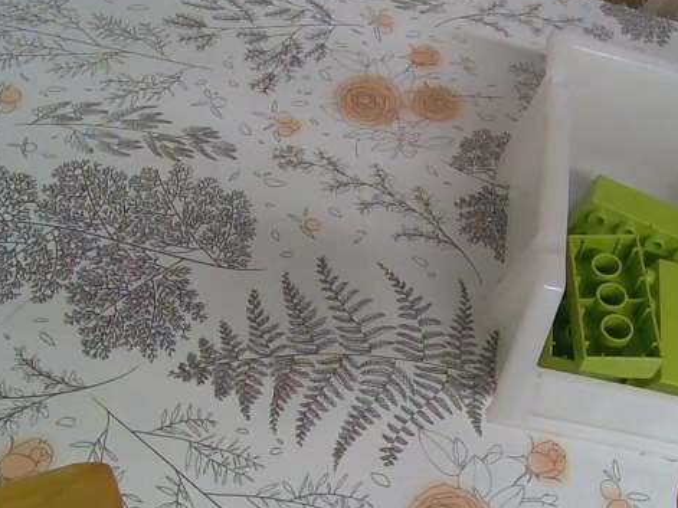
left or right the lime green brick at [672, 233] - right
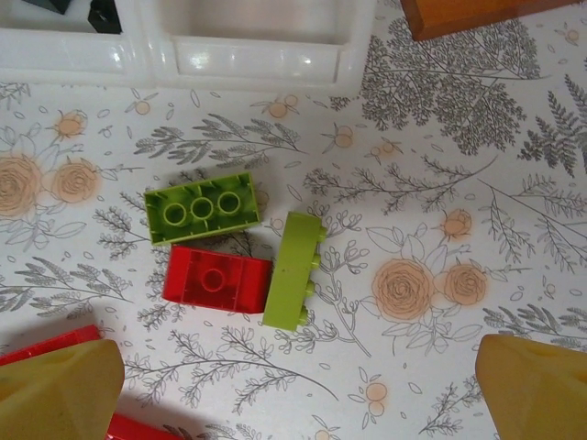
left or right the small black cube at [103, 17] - left
